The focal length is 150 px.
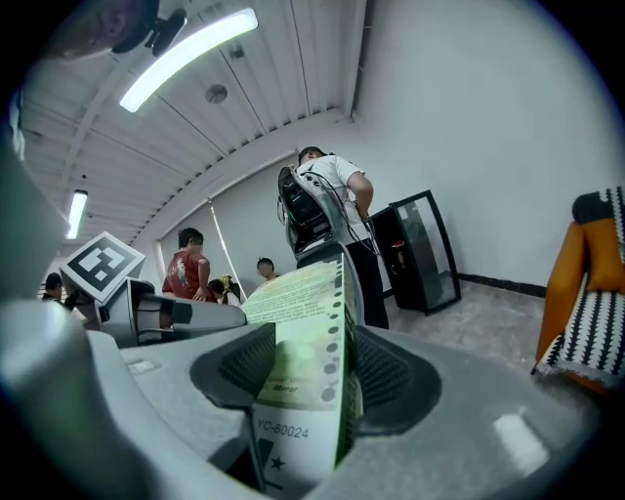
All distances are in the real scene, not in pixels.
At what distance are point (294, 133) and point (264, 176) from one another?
82.7cm

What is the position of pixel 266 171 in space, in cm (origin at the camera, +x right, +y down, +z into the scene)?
(-76.9, -128.8, 216.5)

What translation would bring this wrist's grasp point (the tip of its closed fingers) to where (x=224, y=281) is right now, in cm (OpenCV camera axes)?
(-119.1, 36.1, 167.7)

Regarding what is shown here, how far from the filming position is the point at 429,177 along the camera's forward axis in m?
1.19

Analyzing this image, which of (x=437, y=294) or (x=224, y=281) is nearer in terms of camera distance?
(x=437, y=294)

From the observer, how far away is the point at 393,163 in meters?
1.64

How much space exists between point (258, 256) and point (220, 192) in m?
1.30

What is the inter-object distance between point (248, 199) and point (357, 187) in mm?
2055

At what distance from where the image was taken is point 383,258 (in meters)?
1.39

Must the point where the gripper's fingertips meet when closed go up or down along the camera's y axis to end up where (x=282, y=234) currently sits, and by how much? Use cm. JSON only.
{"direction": "up", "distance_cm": 29.0}

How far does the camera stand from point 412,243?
1.06 metres

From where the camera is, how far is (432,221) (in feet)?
3.35

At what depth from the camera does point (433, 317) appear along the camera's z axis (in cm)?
98.2

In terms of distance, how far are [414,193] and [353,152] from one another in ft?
3.37

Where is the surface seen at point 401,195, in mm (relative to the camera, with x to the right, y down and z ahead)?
(1208, -755, 1782)

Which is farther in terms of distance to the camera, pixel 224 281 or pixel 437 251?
pixel 224 281

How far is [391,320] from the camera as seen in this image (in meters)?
1.27

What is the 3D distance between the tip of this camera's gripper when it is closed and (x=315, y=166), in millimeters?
789

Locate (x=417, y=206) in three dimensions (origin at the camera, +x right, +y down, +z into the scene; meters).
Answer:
(0.849, -0.363, 1.038)

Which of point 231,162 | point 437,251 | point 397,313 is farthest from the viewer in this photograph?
point 231,162

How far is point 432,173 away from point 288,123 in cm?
208.9

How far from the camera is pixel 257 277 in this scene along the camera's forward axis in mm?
2208

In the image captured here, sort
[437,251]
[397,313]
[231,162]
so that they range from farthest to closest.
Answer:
[231,162], [397,313], [437,251]

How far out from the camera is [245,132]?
168.8 cm

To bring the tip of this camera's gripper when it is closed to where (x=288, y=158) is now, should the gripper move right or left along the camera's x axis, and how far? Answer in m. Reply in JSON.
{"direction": "left", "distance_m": 0.394}

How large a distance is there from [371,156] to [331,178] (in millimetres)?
1646

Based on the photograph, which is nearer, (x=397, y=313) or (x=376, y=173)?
(x=397, y=313)
